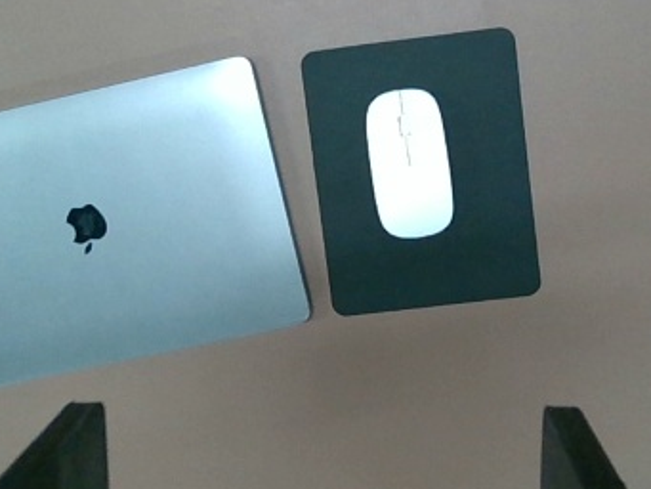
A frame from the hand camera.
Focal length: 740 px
The distance from the fingertips to the white mouse at pixel (407,144) is 41 cm.
